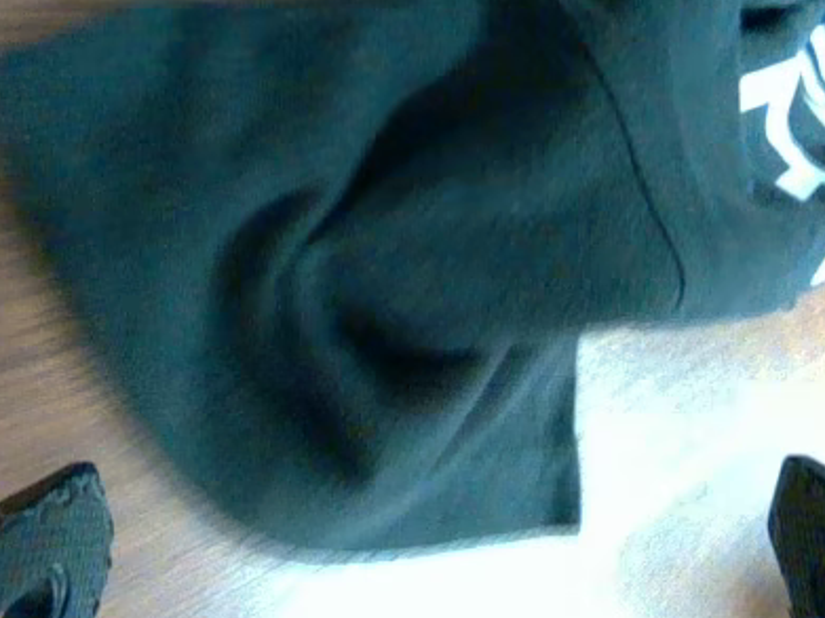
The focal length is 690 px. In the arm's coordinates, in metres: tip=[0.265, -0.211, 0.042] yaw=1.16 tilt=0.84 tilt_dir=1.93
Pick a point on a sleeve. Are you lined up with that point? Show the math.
Sleeve: pixel (399, 296)
Where the gripper would land if lowered straight down: (273, 440)
Offset right in the picture: about 0.020 m
Offset up in the picture: about 0.029 m
Picture right, in the arm's axes = (cos(yaw), sin(yaw)) = (cos(1.16), sin(1.16)) = (0.399, 0.917)
Picture up, in the arm's axes = (-sin(yaw), cos(yaw)) = (-0.917, 0.399)
Move = offset right * picture right + offset up * picture up = 0.020 * (0.399, 0.917) + 0.029 * (-0.917, 0.399) = (-0.019, 0.030) m
Target = tip + move = (0.265, -0.211) + (-0.019, 0.030) = (0.246, -0.181) m
Distance to move = sqrt((-0.019)^2 + 0.030^2) = 0.036 m
Lined up (within 0.02 m)? 0.036 >= 0.02, so no
